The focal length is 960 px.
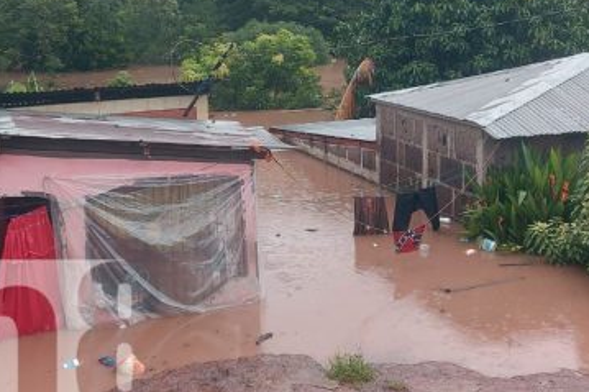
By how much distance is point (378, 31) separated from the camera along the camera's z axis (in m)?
27.6

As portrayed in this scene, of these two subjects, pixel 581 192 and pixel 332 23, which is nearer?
pixel 581 192

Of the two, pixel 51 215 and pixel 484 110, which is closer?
pixel 51 215

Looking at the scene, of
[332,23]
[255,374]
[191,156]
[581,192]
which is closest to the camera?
[255,374]

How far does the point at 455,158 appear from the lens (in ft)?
58.7

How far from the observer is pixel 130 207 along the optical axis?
486 inches

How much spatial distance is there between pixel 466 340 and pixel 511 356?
2.41 ft

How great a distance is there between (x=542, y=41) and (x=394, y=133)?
7970 mm

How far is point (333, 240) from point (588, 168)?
14.7 feet

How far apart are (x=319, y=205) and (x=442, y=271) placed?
209 inches

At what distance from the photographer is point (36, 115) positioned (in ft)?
48.2

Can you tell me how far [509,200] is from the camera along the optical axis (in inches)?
638

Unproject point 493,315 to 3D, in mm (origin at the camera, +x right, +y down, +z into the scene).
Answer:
(2706, 1642, 13344)

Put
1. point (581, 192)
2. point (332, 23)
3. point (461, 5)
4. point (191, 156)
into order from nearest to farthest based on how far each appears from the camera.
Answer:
point (191, 156), point (581, 192), point (461, 5), point (332, 23)

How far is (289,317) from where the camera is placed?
13.2m

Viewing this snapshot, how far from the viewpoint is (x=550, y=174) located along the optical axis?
16.0 metres

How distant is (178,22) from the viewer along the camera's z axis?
37.9m

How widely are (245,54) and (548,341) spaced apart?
71.3 feet

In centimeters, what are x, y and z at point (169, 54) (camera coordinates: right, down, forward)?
(-496, -560, 3808)

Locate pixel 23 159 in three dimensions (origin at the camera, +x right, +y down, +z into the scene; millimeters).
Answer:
(-3360, -451, 11747)

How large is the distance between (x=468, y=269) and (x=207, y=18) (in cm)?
2749

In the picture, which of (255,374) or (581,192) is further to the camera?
(581,192)

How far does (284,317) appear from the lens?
43.4 ft
